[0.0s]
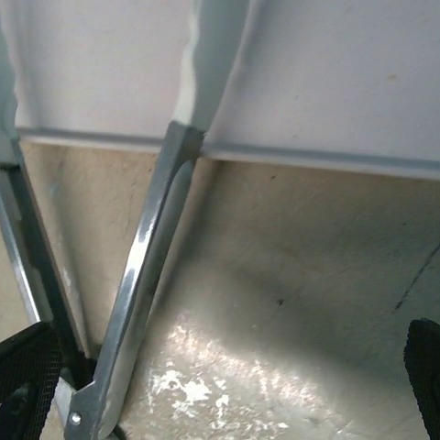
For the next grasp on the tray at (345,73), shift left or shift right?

right

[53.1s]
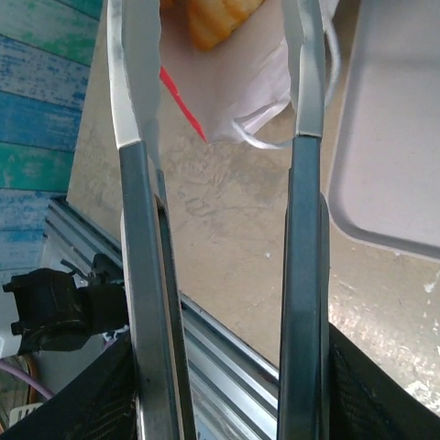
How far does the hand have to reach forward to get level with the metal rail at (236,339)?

about 19.7 cm

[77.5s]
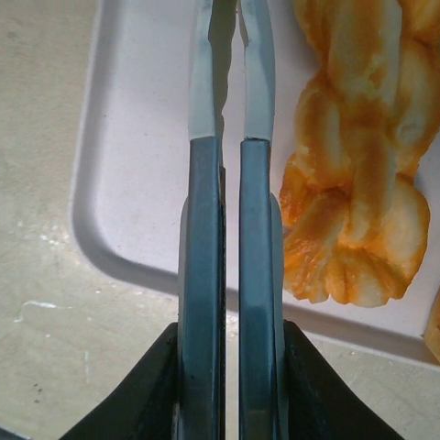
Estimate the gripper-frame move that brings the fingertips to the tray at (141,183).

left 4.8 cm, up 0.2 cm, forward 10.4 cm

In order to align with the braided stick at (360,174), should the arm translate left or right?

right

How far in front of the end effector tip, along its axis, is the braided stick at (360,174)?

about 7.4 cm

